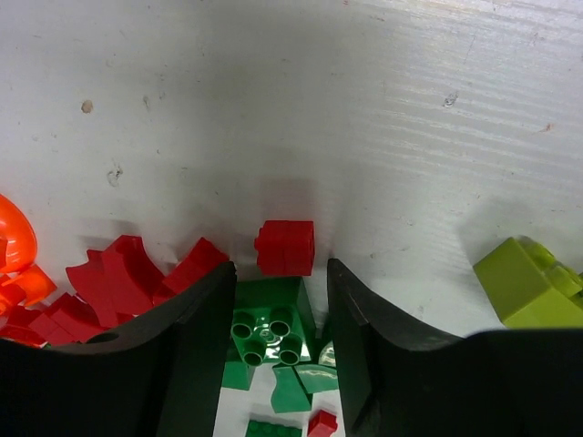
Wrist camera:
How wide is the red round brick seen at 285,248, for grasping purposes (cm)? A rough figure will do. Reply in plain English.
That'd be about 2cm.
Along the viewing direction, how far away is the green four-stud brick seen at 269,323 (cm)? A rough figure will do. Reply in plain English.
14cm.
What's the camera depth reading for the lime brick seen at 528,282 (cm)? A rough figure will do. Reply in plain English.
Depth: 12cm.
